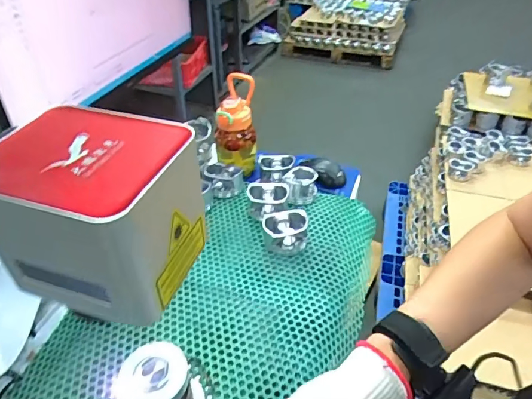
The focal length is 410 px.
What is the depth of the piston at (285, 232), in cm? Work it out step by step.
Edge pixels: (261, 226), (308, 226)
Physical size ≈ 8.0 cm
Size in pixels = 308 - 261 = 47 px
Distance = focal length × physical size / size in pixels = 410 × 8.0 / 47 = 69.8 cm
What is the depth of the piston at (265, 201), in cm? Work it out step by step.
Edge pixels: (246, 192), (289, 192)
Physical size ≈ 8.1 cm
Size in pixels = 289 - 246 = 43 px
Distance = focal length × physical size / size in pixels = 410 × 8.1 / 43 = 77.2 cm
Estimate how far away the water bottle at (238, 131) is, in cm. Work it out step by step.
Edge pixels: (241, 72), (245, 176)
Physical size ≈ 21.8 cm
Size in pixels = √((245 - 241)² + (176 - 72)²) = 104 px
Distance = focal length × physical size / size in pixels = 410 × 21.8 / 104 = 85.9 cm
